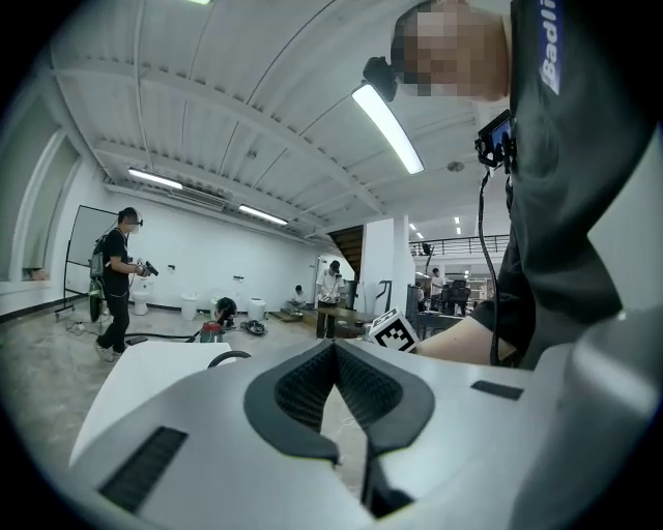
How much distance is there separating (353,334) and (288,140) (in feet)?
11.242

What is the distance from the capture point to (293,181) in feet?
8.693

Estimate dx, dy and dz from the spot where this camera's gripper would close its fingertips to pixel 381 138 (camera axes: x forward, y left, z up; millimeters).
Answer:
(1446, -593, 1599)

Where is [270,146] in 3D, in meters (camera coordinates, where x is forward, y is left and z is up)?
(1.813, 0.868, 1.669)

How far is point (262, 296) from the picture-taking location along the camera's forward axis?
14.816 ft

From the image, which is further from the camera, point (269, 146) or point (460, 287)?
point (460, 287)

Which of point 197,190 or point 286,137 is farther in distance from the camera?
point 197,190

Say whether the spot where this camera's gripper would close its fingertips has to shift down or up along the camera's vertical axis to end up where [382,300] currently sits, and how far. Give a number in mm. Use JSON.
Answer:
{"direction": "down", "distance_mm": 745}

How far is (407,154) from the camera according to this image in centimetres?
140.0

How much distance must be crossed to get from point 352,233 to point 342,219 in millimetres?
492

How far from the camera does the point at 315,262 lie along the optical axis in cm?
577.3

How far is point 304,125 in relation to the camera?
4.865 feet

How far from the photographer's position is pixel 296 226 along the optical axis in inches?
183.46

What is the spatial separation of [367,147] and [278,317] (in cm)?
452.0

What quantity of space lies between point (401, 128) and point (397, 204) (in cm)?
186.5

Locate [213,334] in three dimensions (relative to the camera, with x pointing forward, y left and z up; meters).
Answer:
(1.631, 1.527, -0.912)

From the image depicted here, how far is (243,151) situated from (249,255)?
2.999 meters

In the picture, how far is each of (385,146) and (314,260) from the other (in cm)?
461.7

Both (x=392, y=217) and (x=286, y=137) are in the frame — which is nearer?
(x=286, y=137)

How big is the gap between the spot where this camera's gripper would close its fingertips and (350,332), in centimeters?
329.6

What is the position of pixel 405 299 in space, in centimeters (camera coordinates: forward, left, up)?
(264.3, -132.3, -64.1)

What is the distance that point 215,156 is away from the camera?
1901 millimetres

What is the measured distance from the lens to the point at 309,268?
18.741 feet

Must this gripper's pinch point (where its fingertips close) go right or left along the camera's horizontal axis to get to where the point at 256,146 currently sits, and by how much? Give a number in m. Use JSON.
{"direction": "left", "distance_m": 1.099}

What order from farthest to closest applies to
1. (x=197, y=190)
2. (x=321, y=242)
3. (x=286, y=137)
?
(x=321, y=242)
(x=197, y=190)
(x=286, y=137)

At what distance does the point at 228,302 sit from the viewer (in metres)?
2.726

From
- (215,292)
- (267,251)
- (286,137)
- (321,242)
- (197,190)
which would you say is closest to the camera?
(286,137)
